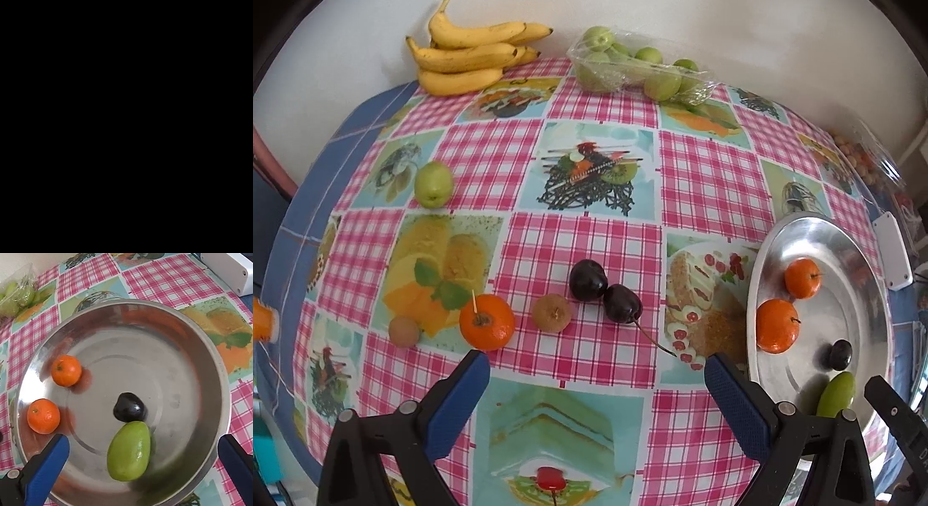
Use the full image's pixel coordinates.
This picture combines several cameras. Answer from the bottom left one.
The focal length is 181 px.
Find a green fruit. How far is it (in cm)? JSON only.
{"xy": [130, 450], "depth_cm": 13.9}
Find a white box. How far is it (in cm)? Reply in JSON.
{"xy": [231, 266], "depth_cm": 19.0}
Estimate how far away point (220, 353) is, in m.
0.186
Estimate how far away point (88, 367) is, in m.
0.215
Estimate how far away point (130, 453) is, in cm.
13.9
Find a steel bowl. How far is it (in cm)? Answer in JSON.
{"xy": [202, 347], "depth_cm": 16.2}
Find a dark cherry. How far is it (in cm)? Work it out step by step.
Pixel: (129, 407)
Opposite edges: (113, 407), (146, 407)
Size in the image = 146 - 113 = 33 px
True size ~ 3.0 cm
Distance from the camera = focal length * true size / size in the image = 181 * 3.0 / 33 = 16.5 cm
